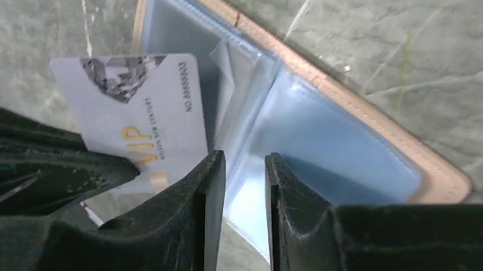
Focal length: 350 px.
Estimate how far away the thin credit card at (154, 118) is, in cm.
15.1
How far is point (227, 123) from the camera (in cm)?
16.7
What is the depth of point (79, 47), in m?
0.237
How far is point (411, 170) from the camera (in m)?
0.119
